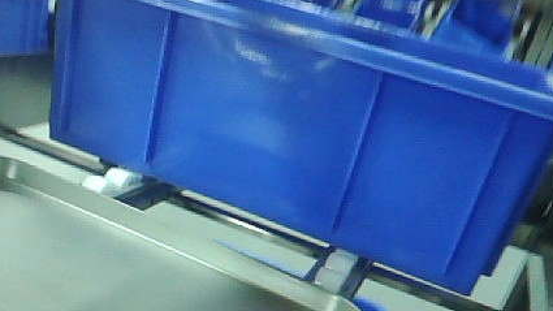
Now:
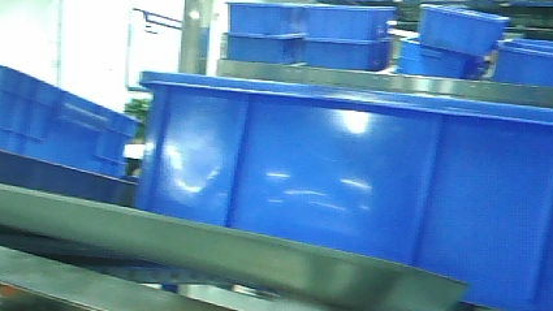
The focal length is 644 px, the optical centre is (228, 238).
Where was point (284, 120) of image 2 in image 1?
[211, 48]
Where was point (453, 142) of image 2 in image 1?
[392, 101]
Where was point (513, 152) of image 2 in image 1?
[452, 123]
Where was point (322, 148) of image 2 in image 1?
[251, 88]
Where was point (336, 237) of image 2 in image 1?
[262, 185]
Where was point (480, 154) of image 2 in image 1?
[419, 119]
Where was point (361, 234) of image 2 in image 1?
[287, 186]
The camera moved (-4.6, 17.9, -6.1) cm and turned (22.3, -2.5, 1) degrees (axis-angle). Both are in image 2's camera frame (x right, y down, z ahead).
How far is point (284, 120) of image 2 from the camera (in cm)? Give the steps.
In image 1: (211, 48)
Lens distortion: small
Without the rotation = (211, 48) rotated by (-22.3, 2.5, -1) degrees = (239, 304)
Parallax in y = 304 - 120 = 184 px
Pixels from centre = 304 - 238 = 66 px
Depth = (focal length * move down - pixels from centre * move ahead) / parallax = (644 * 17.9 - 66 * (-6.1)) / 184 = (11527.6 - (-402.6)) / 184 = 11930.2 / 184 = 64.8 cm
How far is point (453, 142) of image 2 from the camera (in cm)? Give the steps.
In image 1: (392, 101)
Lens distortion: small
Without the rotation = (392, 101) rotated by (-22.3, 2.5, -1) degrees = (421, 352)
Parallax in y = 352 - 142 = 210 px
Pixels from centre = 352 - 238 = 114 px
Depth = (focal length * move down - pixels from centre * move ahead) / parallax = (644 * 17.9 - 114 * (-6.1)) / 210 = (11527.6 - (-695.4)) / 210 = 12223 / 210 = 58.2 cm
